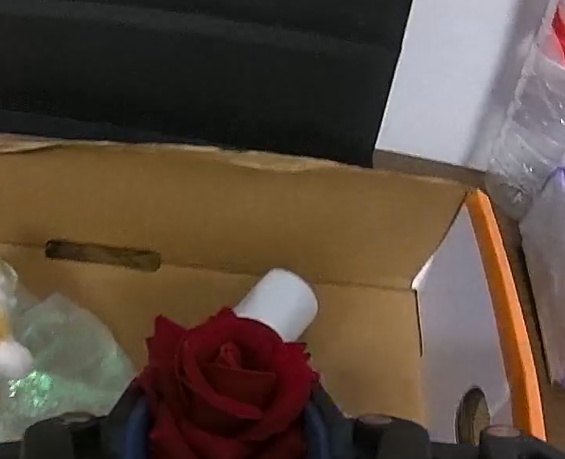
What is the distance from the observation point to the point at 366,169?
0.237 m

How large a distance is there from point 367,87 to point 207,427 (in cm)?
14.6

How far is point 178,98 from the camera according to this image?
0.771ft

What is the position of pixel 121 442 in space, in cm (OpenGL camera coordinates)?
(-2.9, -3.8, -9.8)

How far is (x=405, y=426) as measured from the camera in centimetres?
9.9

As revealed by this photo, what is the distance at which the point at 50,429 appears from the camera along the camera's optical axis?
0.293 feet

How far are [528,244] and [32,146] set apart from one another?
258 mm

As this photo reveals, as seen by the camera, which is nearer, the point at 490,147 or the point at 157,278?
the point at 157,278

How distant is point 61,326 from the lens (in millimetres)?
209

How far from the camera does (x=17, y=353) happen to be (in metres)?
0.148

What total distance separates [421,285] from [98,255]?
0.519 feet

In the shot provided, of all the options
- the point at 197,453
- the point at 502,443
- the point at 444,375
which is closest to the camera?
the point at 502,443

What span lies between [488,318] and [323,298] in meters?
0.092

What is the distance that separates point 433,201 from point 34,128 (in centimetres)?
18.4

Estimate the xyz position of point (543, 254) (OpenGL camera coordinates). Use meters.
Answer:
(0.138, -0.012, -0.288)

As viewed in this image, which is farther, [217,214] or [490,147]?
[490,147]

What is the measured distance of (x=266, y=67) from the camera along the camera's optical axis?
22.0cm

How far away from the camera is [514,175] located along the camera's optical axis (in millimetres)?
324

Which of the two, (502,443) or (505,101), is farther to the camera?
(505,101)

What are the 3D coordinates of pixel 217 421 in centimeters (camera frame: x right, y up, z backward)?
(-1.4, -4.1, -12.0)

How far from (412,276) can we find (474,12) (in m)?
0.160

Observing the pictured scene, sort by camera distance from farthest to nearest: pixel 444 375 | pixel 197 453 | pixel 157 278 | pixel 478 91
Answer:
pixel 478 91, pixel 157 278, pixel 444 375, pixel 197 453

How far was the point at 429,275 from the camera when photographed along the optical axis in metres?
0.270
